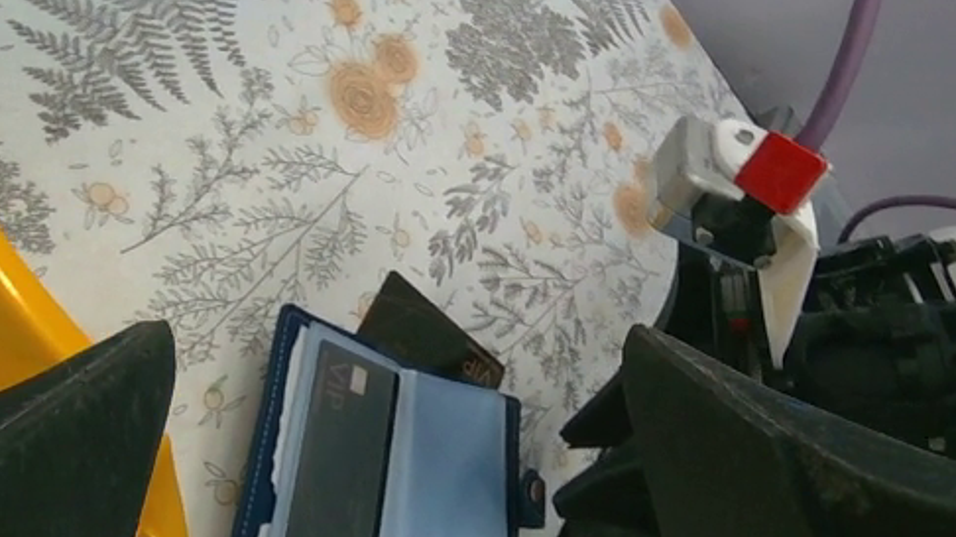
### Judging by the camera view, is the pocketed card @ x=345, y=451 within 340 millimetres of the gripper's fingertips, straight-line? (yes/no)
Yes.

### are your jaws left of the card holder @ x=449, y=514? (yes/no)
Yes.

